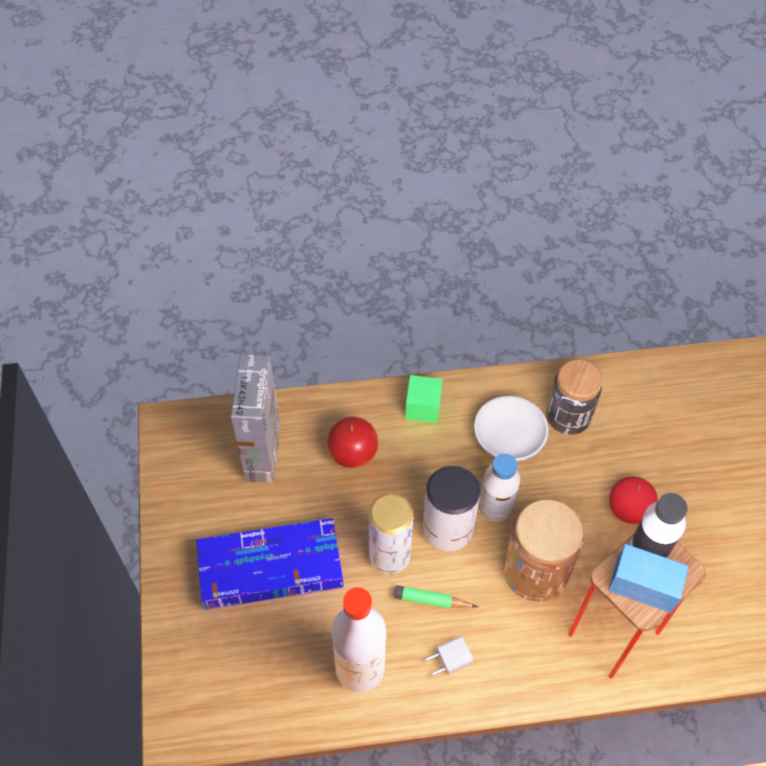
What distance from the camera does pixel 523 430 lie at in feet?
4.81

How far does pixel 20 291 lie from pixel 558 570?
191.7cm

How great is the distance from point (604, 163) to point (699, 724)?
1.54 metres

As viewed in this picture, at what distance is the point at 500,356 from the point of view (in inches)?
103.46

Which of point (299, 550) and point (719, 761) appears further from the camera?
point (719, 761)

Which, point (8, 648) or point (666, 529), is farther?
point (8, 648)

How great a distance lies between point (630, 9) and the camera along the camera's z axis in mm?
3315

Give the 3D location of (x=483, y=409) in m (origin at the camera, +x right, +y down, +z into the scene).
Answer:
(0.138, 0.036, 1.458)

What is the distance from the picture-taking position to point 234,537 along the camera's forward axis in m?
1.35

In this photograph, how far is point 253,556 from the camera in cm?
133.6

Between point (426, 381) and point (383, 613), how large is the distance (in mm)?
323

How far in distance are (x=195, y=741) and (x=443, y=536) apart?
0.38m

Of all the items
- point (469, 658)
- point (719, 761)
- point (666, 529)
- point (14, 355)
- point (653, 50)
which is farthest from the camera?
point (653, 50)

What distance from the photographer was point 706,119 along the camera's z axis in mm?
3063

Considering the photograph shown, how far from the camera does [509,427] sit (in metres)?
1.47

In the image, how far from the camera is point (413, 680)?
50.65 inches

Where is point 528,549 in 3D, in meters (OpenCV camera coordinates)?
(0.170, 0.194, 1.235)
